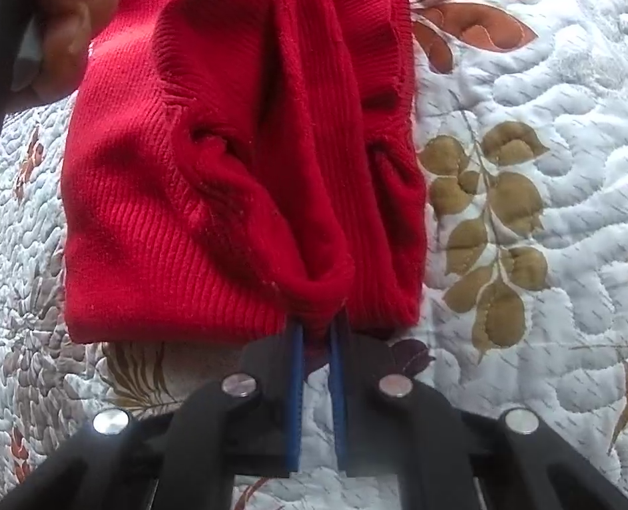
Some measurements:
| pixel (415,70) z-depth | 18.5 centimeters |
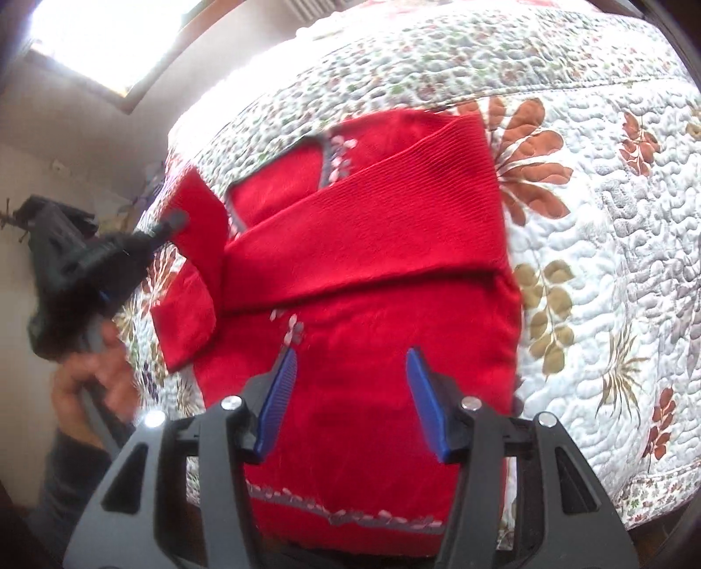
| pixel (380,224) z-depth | 24.5 centimeters |
